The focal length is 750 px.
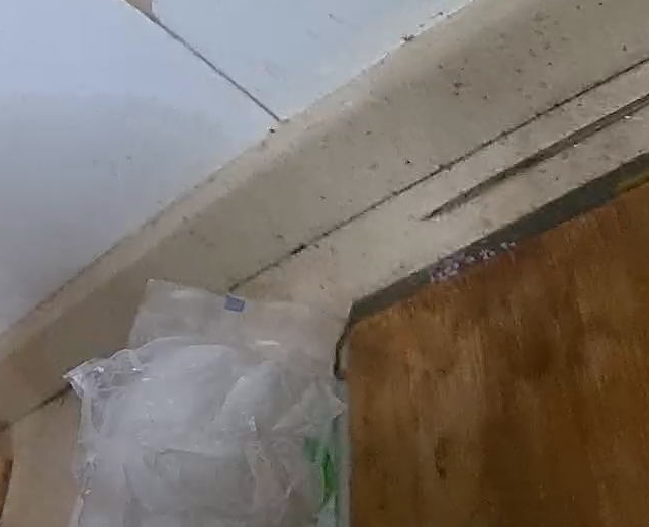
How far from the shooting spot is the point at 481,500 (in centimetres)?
15.3

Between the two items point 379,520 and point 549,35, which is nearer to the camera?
point 379,520

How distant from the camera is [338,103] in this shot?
250 mm

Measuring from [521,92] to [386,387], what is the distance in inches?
4.33

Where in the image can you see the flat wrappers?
(223,311)

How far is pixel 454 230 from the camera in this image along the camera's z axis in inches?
9.47

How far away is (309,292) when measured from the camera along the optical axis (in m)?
0.275

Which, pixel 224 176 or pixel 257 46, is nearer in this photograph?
pixel 257 46

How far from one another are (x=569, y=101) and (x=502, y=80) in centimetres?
2.4

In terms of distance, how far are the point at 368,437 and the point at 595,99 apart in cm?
13.2

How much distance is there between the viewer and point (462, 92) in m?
0.236

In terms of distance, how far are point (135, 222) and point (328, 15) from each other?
12.2cm

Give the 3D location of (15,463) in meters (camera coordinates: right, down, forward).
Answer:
(-0.169, 0.107, 0.373)

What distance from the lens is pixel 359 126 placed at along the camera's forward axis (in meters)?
0.248

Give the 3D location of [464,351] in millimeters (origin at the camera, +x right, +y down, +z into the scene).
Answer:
(34, 21, 178)

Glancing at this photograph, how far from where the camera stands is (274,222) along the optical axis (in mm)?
281

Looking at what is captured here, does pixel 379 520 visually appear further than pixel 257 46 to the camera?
No

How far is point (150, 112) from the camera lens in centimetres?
26.1
